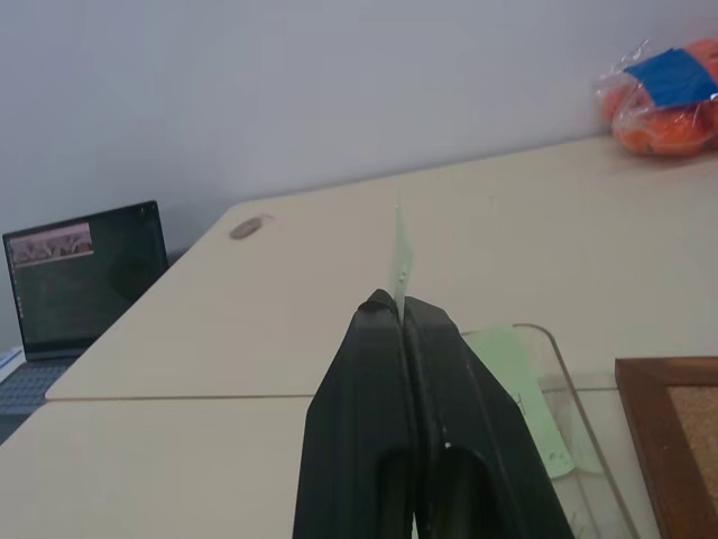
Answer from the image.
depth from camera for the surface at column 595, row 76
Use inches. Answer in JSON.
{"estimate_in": 20.3}
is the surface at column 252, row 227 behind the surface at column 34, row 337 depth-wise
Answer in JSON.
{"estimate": false}
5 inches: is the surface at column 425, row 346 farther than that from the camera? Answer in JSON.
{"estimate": false}
